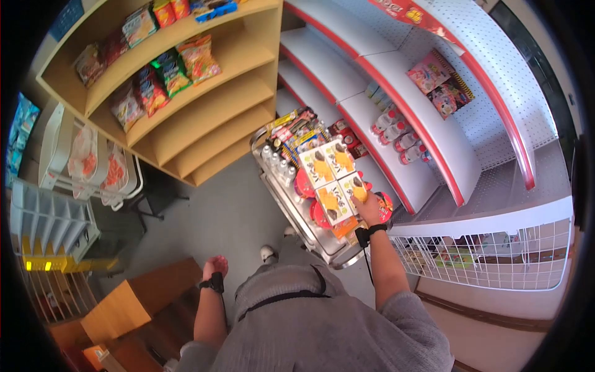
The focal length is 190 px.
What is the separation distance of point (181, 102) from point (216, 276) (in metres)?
0.739

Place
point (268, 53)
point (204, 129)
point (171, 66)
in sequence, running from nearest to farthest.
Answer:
point (171, 66) < point (268, 53) < point (204, 129)

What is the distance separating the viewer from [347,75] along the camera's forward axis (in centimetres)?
95.2

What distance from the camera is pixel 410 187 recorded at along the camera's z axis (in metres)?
0.845

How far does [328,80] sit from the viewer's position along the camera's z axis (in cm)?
93.0

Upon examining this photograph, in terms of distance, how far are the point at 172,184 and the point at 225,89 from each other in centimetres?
94.0

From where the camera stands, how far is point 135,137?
613 mm

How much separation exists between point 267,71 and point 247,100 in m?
0.213

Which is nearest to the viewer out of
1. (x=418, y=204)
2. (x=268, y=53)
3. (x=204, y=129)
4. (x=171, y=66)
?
(x=171, y=66)

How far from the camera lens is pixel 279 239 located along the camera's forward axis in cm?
149.5

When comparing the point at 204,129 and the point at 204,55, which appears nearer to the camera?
the point at 204,55

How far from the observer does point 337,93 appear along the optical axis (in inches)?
35.78

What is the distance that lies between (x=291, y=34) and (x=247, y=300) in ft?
4.572

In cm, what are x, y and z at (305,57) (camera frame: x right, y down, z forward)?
(5.1, -73.6, 94.4)

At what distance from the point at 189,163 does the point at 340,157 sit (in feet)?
3.372

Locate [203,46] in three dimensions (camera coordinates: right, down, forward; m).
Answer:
(-0.397, -0.580, 0.585)

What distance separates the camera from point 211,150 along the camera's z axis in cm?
121.4

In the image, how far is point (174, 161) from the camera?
41.86 inches

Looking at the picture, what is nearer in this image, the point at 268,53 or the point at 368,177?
the point at 268,53

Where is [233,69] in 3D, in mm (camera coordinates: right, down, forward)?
(-301, -533, 750)

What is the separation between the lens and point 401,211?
1122 millimetres

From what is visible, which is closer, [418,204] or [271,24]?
[271,24]

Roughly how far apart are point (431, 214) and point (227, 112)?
1.299m
